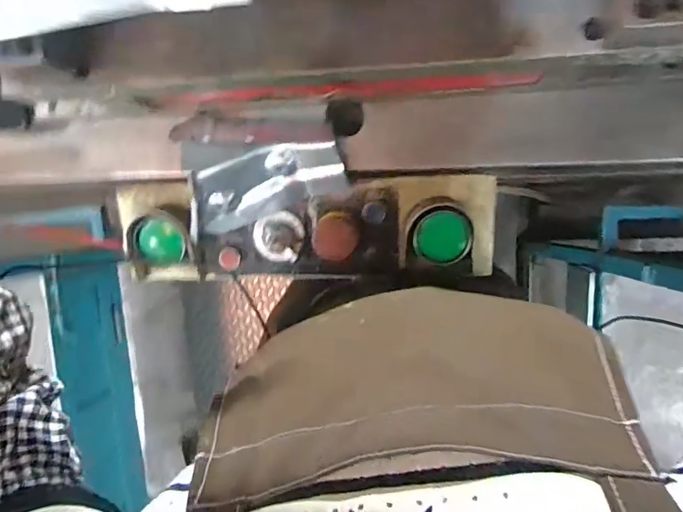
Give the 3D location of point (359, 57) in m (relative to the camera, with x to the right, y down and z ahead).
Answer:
(0.017, -0.188, 0.441)

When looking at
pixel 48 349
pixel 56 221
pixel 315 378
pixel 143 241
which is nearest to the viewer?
pixel 315 378

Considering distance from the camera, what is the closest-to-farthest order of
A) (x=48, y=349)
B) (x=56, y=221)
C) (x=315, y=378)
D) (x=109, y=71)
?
1. (x=315, y=378)
2. (x=109, y=71)
3. (x=48, y=349)
4. (x=56, y=221)

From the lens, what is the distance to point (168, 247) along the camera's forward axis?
685mm

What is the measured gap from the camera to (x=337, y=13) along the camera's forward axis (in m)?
0.415

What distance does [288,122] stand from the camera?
56.7 centimetres

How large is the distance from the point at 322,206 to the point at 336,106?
127 mm

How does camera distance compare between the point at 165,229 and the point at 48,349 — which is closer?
the point at 165,229

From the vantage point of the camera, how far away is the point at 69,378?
957 millimetres

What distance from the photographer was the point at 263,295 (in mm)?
863

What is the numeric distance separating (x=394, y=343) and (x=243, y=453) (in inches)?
4.52

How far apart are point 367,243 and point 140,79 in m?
0.325

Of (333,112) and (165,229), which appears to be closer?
(333,112)

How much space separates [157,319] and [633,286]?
1393 millimetres

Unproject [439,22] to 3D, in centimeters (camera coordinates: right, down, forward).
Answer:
(9.0, -21.4, 42.5)

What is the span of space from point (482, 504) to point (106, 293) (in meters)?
1.053

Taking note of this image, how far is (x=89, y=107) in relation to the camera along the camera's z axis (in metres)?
0.580

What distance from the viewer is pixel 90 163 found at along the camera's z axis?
0.626 meters

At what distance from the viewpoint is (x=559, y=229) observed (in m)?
1.103

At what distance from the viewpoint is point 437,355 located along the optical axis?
299mm

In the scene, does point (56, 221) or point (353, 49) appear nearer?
point (353, 49)

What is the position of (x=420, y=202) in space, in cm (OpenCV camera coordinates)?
(10.1, -6.8, 59.4)

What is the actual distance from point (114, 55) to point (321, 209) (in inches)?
11.20
